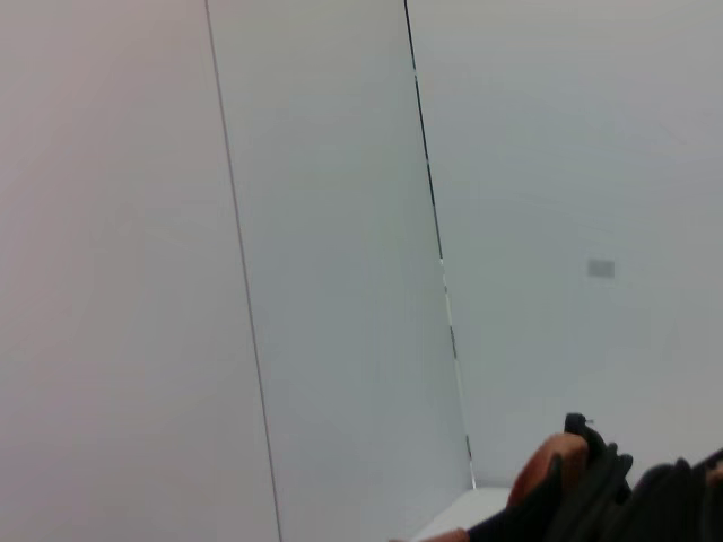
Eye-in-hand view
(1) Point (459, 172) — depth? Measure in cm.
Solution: 90.5
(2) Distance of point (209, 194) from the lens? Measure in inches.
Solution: 22.7
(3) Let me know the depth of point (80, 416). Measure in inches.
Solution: 18.1
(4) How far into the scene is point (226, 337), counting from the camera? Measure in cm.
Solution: 58.0
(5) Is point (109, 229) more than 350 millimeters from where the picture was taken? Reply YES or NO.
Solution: YES.
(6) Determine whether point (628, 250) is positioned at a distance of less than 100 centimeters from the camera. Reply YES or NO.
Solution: YES.
